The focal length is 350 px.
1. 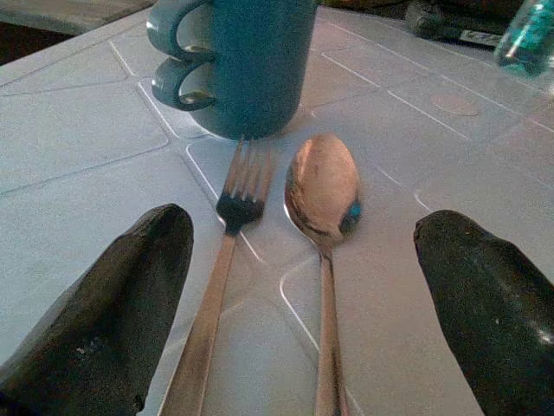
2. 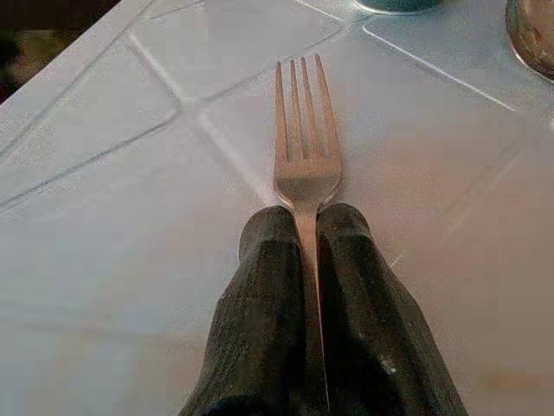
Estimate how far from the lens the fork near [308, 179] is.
4.8 in

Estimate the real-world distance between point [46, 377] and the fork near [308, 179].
3.6 in

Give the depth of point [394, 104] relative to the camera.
5.5 in

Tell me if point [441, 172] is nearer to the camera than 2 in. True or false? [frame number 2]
false

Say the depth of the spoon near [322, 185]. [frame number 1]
6.5 in

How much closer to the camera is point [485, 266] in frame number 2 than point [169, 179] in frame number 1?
3.3 in

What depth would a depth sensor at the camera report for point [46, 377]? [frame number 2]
3.3 in

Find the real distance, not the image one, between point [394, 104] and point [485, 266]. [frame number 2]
2.9 in

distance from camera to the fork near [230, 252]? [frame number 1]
5.8 in

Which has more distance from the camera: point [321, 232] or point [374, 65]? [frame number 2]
point [374, 65]

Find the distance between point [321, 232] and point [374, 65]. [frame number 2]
4.0 in

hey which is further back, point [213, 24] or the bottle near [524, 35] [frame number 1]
the bottle near [524, 35]

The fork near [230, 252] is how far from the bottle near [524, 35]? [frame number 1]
16.9 in

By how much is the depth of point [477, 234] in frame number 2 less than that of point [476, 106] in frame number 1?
8.2 in

